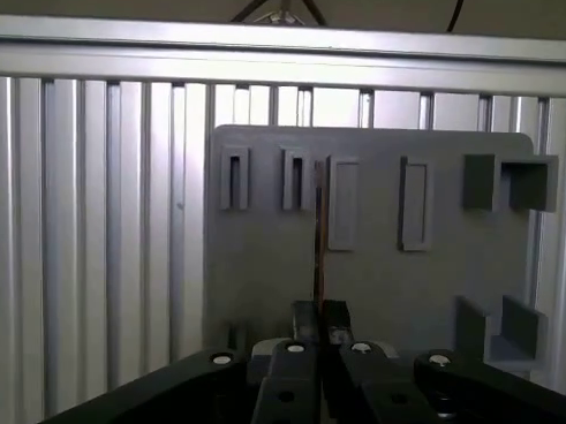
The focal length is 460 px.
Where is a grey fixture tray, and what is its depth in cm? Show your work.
Pixel: (431, 207)
Edges: (208, 229), (525, 252)
Size in pixels = √((525 - 208)² + (252 - 229)²) = 318 px
Real size ≈ 20.6 cm
Depth = focal length · real size / size in pixels = 460 · 20.6 / 318 = 29.8 cm
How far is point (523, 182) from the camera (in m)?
0.278
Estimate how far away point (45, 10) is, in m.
1.006
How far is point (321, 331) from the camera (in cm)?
14.7
